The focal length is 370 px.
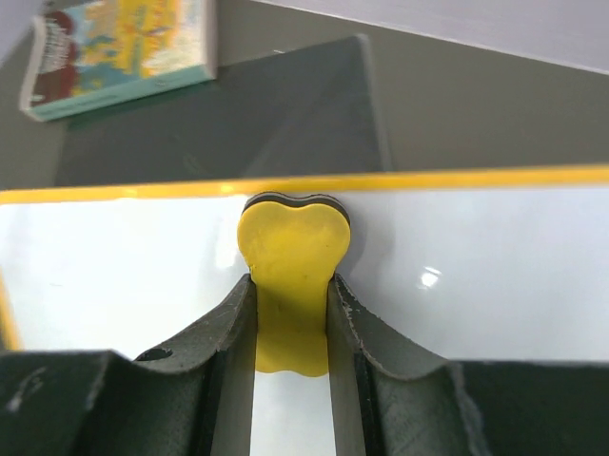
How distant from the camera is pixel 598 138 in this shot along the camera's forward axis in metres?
0.268

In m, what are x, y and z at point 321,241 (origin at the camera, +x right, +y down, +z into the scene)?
(0.006, 0.003, 0.124)

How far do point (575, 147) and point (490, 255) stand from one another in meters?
0.198

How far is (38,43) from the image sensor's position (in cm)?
39.9

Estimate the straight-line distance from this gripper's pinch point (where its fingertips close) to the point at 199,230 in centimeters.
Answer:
4.8

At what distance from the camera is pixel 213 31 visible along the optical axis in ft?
1.215

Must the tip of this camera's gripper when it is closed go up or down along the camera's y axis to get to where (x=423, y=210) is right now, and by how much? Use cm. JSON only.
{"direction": "up", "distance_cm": 2.8}

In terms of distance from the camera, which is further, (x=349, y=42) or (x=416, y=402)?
(x=349, y=42)

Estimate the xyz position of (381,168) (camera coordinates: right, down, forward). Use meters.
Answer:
(0.060, -0.049, 0.293)

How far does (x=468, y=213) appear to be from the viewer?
0.136 metres

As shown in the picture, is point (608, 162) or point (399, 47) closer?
point (608, 162)

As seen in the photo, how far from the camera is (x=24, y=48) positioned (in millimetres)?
436

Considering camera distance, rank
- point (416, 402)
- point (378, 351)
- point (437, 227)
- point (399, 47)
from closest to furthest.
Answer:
point (416, 402)
point (378, 351)
point (437, 227)
point (399, 47)

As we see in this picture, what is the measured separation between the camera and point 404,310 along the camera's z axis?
5.74 inches

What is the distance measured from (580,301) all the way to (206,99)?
1.073ft

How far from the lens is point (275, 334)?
13.9 centimetres

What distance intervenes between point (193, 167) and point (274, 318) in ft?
0.750

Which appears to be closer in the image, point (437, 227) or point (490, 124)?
point (437, 227)

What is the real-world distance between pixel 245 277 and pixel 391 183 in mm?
66

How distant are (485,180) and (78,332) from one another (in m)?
0.191

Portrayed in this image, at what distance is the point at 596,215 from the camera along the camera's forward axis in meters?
0.129

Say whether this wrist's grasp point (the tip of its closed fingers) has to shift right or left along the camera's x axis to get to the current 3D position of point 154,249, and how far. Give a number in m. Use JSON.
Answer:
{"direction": "left", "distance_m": 0.062}

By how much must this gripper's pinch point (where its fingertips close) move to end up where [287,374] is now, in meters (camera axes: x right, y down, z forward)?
(-0.003, 0.039, 0.005)

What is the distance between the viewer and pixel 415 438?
43 mm

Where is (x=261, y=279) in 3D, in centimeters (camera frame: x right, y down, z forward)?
(-1.5, 1.7, 13.0)

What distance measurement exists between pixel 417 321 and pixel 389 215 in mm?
43

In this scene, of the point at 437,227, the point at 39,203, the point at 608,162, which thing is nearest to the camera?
the point at 437,227
